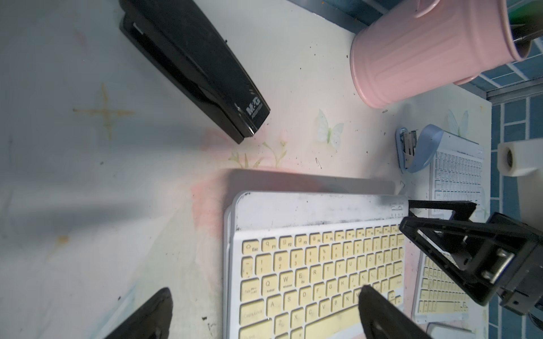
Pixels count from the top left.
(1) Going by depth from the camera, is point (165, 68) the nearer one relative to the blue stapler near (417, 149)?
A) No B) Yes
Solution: B
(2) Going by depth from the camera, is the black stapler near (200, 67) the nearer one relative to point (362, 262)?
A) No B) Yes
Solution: B
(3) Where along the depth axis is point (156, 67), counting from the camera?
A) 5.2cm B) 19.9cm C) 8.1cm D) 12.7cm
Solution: D
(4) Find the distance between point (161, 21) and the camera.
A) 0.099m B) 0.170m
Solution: A
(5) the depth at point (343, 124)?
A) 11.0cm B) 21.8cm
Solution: B
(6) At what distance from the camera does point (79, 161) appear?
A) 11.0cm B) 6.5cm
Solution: A
